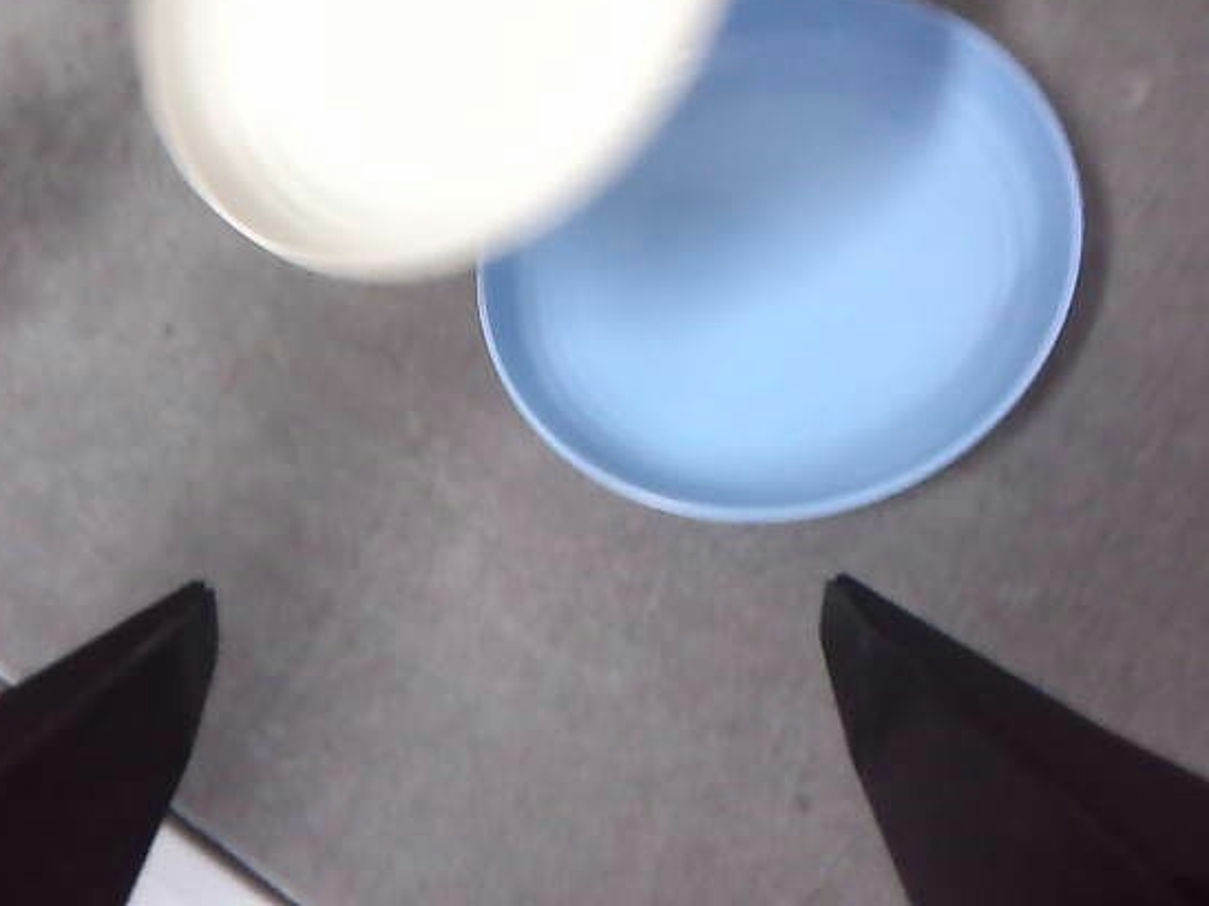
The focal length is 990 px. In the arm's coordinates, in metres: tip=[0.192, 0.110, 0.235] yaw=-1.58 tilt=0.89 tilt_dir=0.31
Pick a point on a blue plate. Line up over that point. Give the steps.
Blue plate: at (814, 292)
Going straight down, the gripper lands at: (768, 765)
Offset right in the image ≈ 0.034 m
Offset up in the image ≈ 0.152 m
Image right, in the arm's axes = (cos(yaw), sin(yaw)) = (cos(-1.58), sin(-1.58)) = (-0.009, -1.000)
Image up, in the arm's axes = (-sin(yaw), cos(yaw)) = (1.000, -0.009)
Move = offset right × image right + offset up × image up = 0.034 × (-0.009, -1.000) + 0.152 × (1.000, -0.009) = (0.152, -0.035) m
New position = tip + move = (0.192, 0.110) + (0.152, -0.035) = (0.344, 0.075) m
Distance to move = √(0.152² + (-0.035)²) = 0.156 m
Already lined up (within 0.02 m)? 0.156 ≥ 0.02, so no
